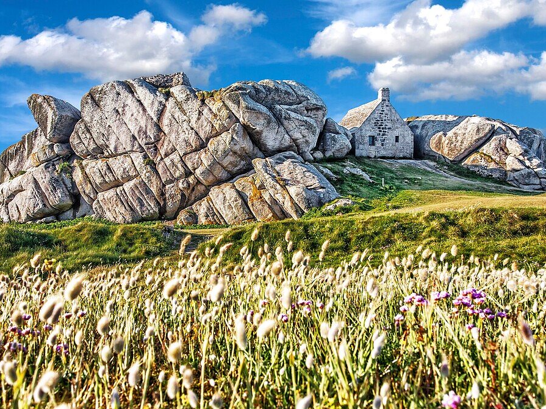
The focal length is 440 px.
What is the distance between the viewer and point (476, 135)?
47.2 m

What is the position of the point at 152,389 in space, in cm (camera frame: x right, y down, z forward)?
(-98, 150, 361)

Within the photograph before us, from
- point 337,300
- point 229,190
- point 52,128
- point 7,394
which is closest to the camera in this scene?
point 7,394

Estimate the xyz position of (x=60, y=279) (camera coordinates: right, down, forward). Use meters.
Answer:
(-3.83, 1.35, 8.01)

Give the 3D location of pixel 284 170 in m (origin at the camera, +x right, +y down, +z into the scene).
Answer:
(0.82, -2.41, 31.26)

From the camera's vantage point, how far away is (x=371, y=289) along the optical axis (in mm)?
3537

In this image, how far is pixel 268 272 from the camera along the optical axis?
20.0ft

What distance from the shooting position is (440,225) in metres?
15.1

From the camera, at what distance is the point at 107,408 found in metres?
2.79

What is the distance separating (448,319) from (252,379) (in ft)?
5.74

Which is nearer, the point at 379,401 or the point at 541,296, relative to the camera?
the point at 379,401

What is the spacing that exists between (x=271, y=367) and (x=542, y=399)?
66.6 inches

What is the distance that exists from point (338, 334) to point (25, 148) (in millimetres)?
44753

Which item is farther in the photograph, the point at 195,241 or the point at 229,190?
the point at 229,190

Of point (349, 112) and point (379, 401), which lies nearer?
point (379, 401)

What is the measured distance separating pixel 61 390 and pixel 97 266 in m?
10.8

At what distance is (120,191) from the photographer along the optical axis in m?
34.6

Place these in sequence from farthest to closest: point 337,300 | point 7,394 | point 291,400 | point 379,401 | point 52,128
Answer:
point 52,128 → point 337,300 → point 7,394 → point 291,400 → point 379,401

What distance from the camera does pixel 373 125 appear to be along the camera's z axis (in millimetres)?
46982

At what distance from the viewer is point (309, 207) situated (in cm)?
2884

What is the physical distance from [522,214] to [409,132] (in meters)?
35.2

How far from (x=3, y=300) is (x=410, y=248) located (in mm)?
10840

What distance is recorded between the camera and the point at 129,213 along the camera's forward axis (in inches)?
1343
